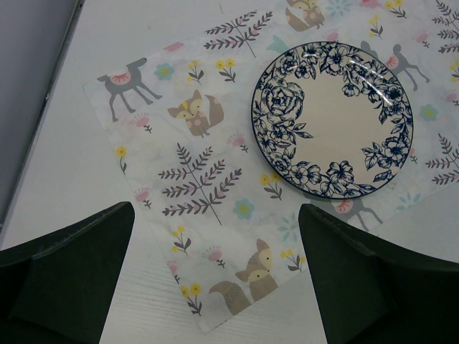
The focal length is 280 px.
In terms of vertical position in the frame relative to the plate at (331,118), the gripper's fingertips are further down.
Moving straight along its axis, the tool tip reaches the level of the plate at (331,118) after 9 in.
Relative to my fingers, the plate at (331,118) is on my right.
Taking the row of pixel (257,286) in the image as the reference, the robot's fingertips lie above it.
